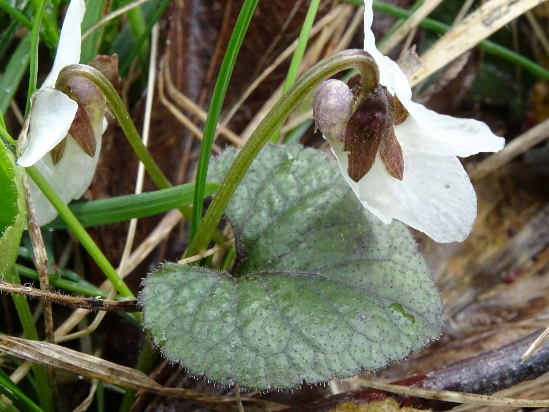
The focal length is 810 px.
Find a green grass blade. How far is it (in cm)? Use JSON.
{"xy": [131, 206], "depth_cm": 7.7}
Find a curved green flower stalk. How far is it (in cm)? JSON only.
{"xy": [275, 123], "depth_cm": 6.6}
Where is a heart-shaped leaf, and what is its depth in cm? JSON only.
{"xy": [295, 283], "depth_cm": 7.1}
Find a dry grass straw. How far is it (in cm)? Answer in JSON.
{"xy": [92, 367], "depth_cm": 7.1}
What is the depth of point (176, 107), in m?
0.10
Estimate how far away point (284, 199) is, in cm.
7.7
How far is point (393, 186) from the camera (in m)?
0.07
